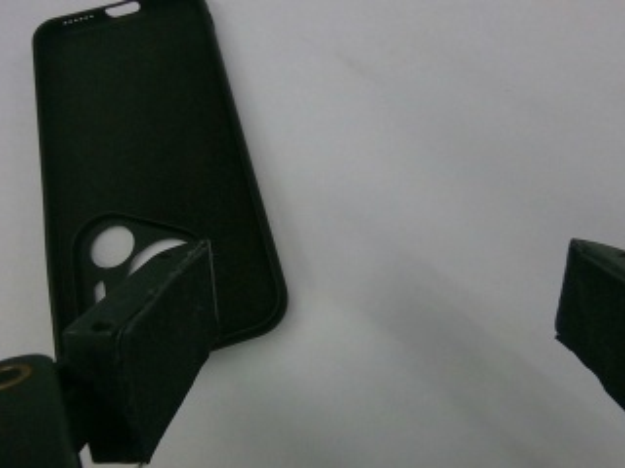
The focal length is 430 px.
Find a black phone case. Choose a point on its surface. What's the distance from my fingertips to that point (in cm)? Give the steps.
Where the fingertips would meet: pixel (384, 266), depth ≈ 11.2 cm
Black phone case: pixel (145, 164), depth ≈ 17.7 cm
Forward = object depth - fingertip depth = 17.7 - 11.2 = 6.5 cm
Right of the fingertips ≈ -9.5 cm
Down from the fingertips ≈ -3.8 cm
Distance = √(forward² + right² + down²) = √(6.5² + (-9.5)² + (-3.8)²) = 12.1 cm
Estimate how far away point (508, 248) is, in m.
0.164
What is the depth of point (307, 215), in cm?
17.0
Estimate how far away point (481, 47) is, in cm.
19.5
